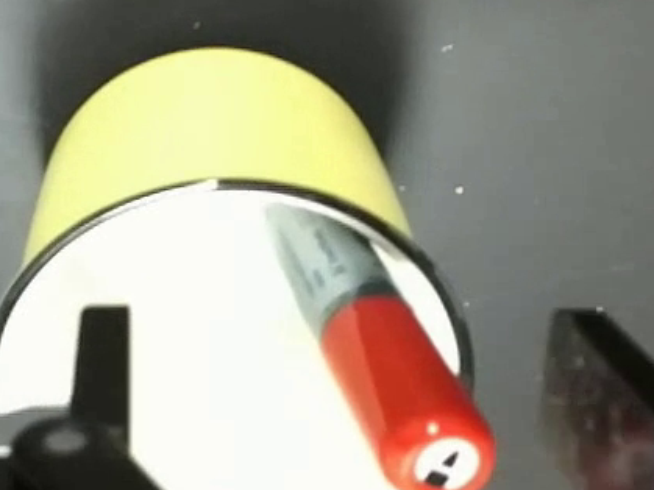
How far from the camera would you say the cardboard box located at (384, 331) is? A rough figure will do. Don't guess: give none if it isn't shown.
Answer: none
Locate the pen and estimate the distance from the camera (cm). Don't guess: give none if it isn't shown.
Answer: (398, 381), 18 centimeters
Which one's further back, the point at (537, 131) or the point at (417, 464)?
Answer: The point at (537, 131)
